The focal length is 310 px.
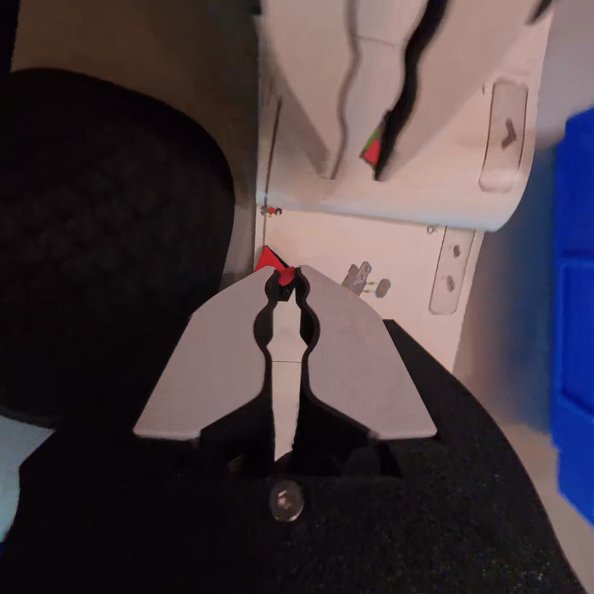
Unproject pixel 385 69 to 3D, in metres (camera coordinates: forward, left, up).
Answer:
(0.143, -0.042, 0.108)

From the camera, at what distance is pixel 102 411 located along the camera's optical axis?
2.67 inches

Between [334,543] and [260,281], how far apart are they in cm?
8.0

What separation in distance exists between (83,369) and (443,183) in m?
0.20

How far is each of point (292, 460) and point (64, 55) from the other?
0.817 feet

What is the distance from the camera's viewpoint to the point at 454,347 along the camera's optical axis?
190 millimetres

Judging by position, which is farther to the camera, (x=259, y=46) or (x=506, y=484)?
(x=259, y=46)

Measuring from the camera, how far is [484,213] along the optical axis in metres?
0.15

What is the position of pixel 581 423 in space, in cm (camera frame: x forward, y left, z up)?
(16.0, -14.4, -6.4)

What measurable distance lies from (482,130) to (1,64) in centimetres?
22.8

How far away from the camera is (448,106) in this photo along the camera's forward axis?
0.303ft

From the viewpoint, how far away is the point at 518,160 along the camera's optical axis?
0.14 m

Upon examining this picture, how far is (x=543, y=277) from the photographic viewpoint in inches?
7.17

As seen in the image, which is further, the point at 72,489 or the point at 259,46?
the point at 259,46

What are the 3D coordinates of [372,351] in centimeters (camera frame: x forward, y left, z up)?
(8.4, -2.1, -1.5)

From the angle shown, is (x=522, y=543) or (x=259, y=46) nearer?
(x=522, y=543)

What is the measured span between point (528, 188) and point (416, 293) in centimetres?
8.1

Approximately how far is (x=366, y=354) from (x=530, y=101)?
0.16 meters

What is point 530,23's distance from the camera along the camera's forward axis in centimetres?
7.6

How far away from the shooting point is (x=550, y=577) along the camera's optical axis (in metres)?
0.05

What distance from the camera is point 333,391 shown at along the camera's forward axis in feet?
0.24
